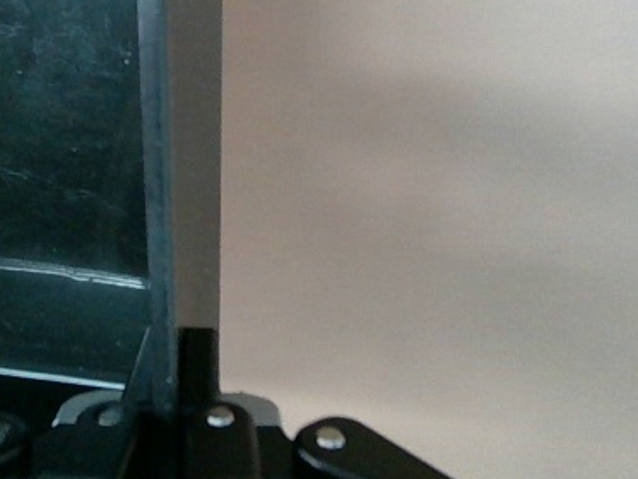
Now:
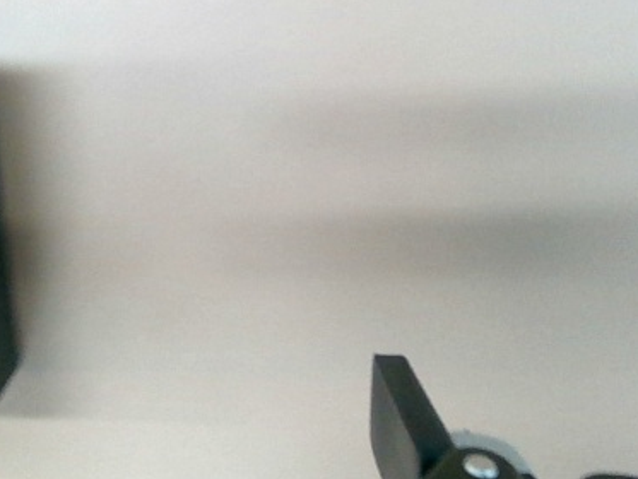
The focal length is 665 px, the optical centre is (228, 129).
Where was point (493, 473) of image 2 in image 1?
on the gripper
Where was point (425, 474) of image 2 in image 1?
on the gripper
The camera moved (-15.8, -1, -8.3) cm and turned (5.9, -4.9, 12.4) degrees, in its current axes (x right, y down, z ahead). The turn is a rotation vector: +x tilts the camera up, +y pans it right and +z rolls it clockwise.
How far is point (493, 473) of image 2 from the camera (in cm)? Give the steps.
Same point in image 1: it moves with the camera, so can't triangulate
Depth ~ 10.2 cm
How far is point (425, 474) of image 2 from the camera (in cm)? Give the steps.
Same point in image 1: it moves with the camera, so can't triangulate
Depth ~ 11.1 cm
